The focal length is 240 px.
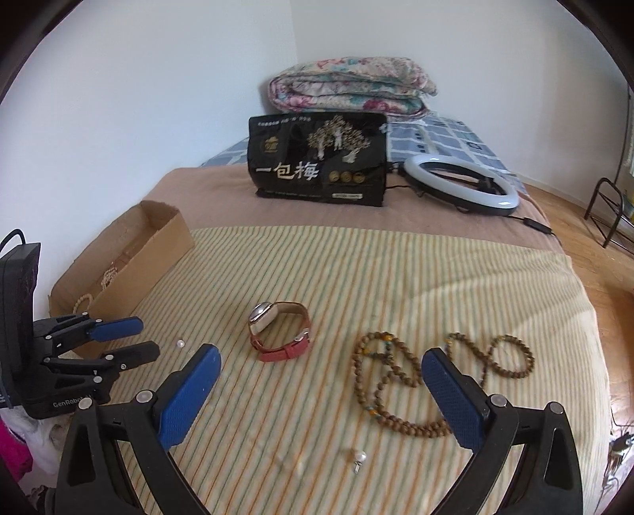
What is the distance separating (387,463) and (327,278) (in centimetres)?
19.9

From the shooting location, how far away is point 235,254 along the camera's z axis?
1.050 feet

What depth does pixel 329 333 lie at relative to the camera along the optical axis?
8.88 inches

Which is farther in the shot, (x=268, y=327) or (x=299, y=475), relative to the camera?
(x=268, y=327)

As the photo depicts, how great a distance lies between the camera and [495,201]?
1.051 feet

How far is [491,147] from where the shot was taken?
3.677 feet

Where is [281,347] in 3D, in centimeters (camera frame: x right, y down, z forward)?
(-3.1, 6.2, 20.0)

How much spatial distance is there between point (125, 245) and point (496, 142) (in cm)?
185.5

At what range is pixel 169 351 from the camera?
8.70 inches

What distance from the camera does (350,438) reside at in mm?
158

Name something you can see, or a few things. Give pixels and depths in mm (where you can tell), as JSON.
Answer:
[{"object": "wooden bead necklace", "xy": [392, 380]}, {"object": "watch", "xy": [279, 331], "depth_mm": 232}]

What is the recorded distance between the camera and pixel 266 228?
34.6 centimetres

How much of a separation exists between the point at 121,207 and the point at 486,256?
2.604 feet

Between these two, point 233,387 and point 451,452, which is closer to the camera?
point 451,452

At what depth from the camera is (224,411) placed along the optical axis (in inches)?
7.03

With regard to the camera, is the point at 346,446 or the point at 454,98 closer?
the point at 346,446

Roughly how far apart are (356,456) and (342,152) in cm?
38.0

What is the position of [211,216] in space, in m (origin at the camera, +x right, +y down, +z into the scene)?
(-0.194, -0.107, 0.404)
